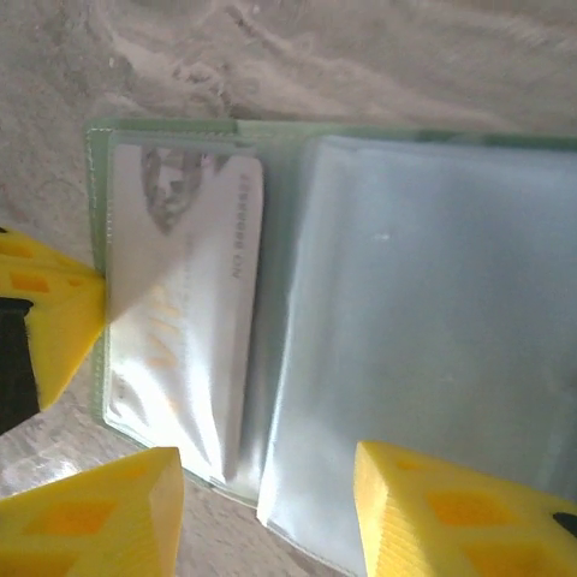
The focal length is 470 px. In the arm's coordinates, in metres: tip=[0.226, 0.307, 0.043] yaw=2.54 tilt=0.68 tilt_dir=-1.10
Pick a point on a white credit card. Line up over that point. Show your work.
White credit card: at (183, 207)
Spot straight below the gripper: (322, 427)
Offset right in the image ≈ -0.043 m
Offset up in the image ≈ 0.053 m
Image right, in the arm's axes = (cos(yaw), sin(yaw)) = (cos(2.54), sin(2.54)) = (-0.824, 0.566)
Image up, in the arm's axes = (-sin(yaw), cos(yaw)) = (-0.566, -0.824)
Move = offset right × image right + offset up × image up = -0.043 × (-0.824, 0.566) + 0.053 × (-0.566, -0.824) = (0.005, -0.068) m
Target = tip + move = (0.226, 0.307) + (0.005, -0.068) = (0.231, 0.239) m
Length of the move = √(0.005² + (-0.068)²) = 0.068 m
Already lined up (within 0.02 m)? 0.068 ≥ 0.02, so no
